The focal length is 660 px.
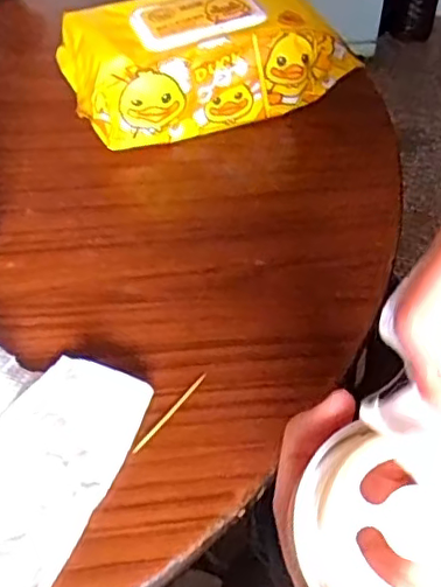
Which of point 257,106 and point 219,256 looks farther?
point 257,106

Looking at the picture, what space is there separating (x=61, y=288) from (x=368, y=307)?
0.634 ft

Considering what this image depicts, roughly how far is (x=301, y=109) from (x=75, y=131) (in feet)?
0.591

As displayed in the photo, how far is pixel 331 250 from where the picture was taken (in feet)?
1.463

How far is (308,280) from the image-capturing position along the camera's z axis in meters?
0.427

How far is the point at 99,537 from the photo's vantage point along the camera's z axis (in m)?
0.320

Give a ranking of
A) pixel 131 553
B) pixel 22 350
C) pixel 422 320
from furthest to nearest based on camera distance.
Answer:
1. pixel 22 350
2. pixel 131 553
3. pixel 422 320

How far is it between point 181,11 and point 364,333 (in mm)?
287

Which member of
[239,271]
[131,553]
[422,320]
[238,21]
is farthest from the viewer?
[238,21]

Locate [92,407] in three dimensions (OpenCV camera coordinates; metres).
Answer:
(-0.067, 0.061, 0.359)

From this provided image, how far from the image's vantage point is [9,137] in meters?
0.530

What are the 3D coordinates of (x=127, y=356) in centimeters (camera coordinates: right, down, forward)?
(-5.4, 3.7, 39.3)

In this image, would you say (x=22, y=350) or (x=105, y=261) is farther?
(x=105, y=261)

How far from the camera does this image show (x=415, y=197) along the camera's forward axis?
1.596 meters

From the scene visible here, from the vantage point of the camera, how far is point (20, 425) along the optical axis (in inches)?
13.87

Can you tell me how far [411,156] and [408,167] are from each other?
5.4 cm

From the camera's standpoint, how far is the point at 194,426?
35.8 cm

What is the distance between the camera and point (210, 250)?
1.472 ft

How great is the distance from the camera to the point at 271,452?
346 mm

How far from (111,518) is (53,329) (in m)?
0.128

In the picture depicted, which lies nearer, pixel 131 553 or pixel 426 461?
pixel 426 461

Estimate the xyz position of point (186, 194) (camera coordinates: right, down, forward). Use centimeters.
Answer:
(-2.4, -7.2, 48.9)

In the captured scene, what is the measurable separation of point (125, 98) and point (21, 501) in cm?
28.4
